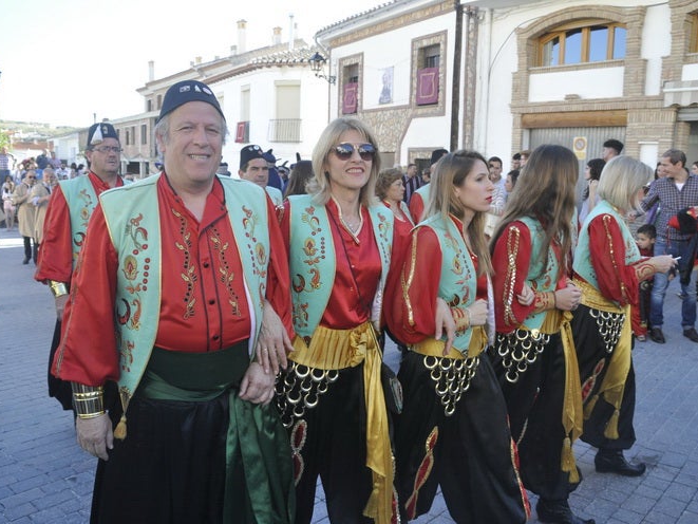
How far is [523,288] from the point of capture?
10.2 feet

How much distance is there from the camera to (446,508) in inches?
141

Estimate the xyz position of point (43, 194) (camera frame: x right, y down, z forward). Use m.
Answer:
(-6.07, -1.33, 12.26)

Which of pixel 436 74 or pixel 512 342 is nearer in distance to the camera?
pixel 512 342

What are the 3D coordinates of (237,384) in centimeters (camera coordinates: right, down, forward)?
(-44, 49, 243)

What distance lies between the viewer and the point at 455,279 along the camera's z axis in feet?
9.58

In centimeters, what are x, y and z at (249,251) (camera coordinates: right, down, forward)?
(-39, -4, 239)

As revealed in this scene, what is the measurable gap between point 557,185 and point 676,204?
17.7 ft

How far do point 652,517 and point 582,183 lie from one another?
10749mm

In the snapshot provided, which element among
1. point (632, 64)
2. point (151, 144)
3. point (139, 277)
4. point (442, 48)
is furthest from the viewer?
point (151, 144)

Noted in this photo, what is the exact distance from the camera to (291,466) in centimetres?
255

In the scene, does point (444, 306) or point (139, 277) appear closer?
point (139, 277)

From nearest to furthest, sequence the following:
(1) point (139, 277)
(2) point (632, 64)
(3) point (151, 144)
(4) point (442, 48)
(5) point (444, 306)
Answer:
1. (1) point (139, 277)
2. (5) point (444, 306)
3. (2) point (632, 64)
4. (4) point (442, 48)
5. (3) point (151, 144)

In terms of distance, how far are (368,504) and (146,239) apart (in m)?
1.57

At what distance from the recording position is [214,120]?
2.42 meters

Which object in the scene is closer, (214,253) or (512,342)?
(214,253)

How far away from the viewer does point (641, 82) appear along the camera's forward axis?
1227 centimetres

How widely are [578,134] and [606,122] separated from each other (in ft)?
2.60

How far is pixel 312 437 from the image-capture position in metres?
2.86

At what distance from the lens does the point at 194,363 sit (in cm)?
227

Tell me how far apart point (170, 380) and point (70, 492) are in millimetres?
1952

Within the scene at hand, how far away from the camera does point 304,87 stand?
26.2 metres

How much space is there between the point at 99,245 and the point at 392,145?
56.8ft
